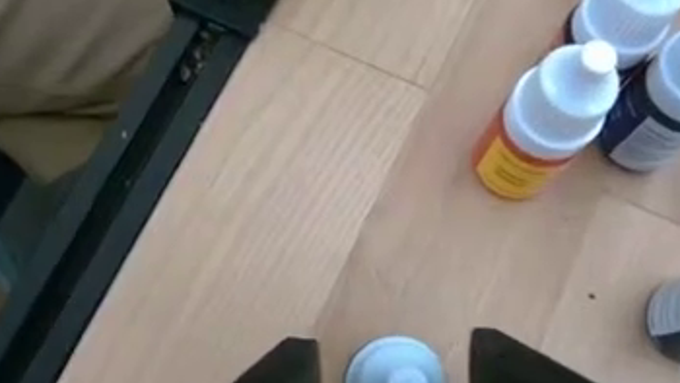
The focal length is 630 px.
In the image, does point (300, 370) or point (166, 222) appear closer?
point (300, 370)

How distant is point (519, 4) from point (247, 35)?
0.068 meters

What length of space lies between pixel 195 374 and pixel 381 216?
0.054m

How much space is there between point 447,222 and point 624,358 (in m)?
0.049

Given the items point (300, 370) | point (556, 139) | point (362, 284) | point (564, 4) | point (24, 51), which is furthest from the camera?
point (24, 51)

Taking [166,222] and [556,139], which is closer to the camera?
[556,139]

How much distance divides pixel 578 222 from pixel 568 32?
0.042 metres

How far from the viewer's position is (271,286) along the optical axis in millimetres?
140

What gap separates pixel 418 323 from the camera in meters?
0.138

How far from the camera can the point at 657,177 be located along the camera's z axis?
150mm

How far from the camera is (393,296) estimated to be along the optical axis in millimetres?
140

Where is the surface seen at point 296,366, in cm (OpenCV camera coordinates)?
(-0.6, 2.5, 8.7)

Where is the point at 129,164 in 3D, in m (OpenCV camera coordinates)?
(-0.050, -0.006, 0.151)

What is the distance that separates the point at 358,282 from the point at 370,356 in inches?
1.67

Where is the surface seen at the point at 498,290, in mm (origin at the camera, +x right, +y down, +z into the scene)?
(35, 22, 141)

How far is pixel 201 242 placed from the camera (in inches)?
5.64

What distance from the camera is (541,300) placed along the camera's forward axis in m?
0.140

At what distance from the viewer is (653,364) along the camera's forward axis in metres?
0.136

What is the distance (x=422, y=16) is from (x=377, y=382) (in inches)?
3.93

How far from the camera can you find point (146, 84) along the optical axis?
0.512 ft

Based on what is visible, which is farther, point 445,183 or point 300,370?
point 445,183

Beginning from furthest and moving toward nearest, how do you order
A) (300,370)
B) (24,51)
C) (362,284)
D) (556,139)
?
1. (24,51)
2. (362,284)
3. (556,139)
4. (300,370)

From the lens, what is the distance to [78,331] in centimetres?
13.7
